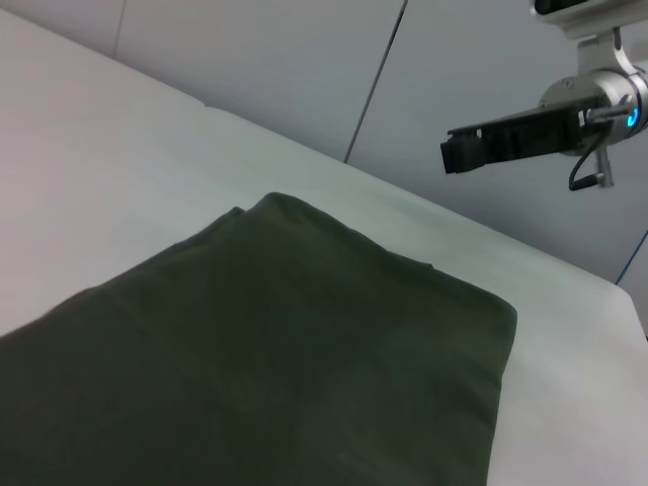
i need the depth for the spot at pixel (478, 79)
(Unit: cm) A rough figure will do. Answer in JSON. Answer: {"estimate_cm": 79}
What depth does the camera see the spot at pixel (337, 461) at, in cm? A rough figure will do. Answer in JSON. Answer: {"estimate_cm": 28}
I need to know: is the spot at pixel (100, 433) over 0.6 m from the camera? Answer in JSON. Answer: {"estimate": false}
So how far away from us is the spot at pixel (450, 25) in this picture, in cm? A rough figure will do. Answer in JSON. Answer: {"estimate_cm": 78}
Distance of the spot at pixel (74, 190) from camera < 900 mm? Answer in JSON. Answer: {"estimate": true}
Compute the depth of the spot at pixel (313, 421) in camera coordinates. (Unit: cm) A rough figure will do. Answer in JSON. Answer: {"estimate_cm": 30}
